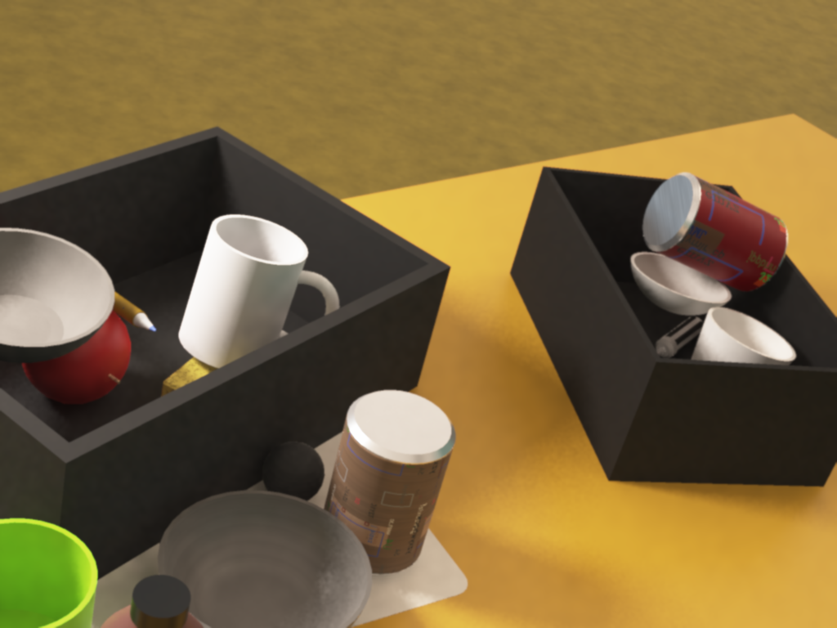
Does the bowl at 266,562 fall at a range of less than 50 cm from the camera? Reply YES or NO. NO.
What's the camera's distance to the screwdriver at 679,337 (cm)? ~120.7 cm.
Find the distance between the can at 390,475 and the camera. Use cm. ~84.3 cm.
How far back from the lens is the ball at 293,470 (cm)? ~91.0 cm.
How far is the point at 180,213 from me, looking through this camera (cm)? ~113.2 cm.
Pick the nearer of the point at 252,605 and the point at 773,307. The point at 252,605.
